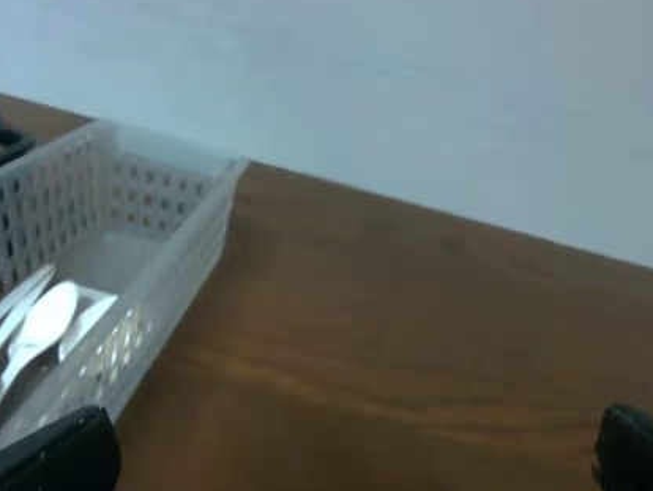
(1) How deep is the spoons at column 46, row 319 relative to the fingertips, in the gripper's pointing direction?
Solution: ~7.6 in
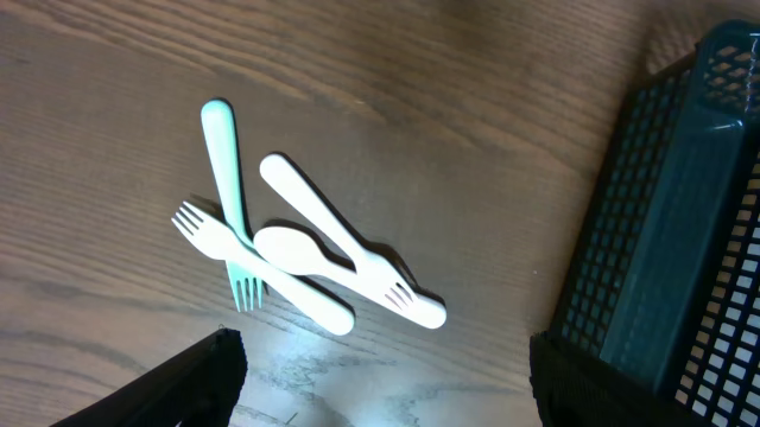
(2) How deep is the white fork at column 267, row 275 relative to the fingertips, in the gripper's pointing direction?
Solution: ~6.8 in
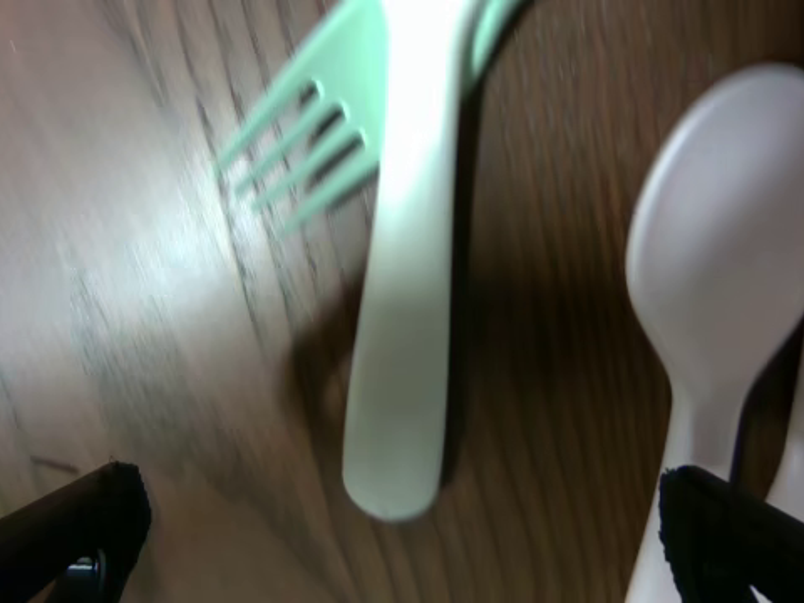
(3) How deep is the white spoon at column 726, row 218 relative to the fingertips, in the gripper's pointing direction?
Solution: ~0.9 in
